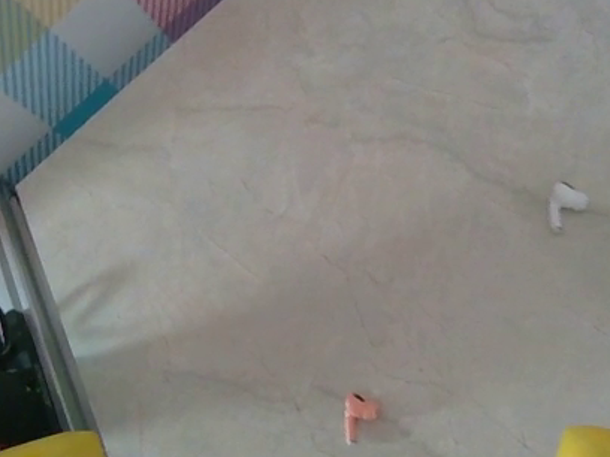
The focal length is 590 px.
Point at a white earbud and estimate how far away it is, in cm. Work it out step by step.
Position in the image: (567, 199)
Endpoints: (549, 207), (586, 207)
Span in the image = 586 − 549 = 37 px
Actual span ≈ 2.3 cm
Depth = focal length × actual span / span in the image = 590 × 2.3 / 37 = 36.7 cm
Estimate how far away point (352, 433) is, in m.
0.378
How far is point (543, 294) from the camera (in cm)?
36.8
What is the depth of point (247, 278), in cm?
46.8
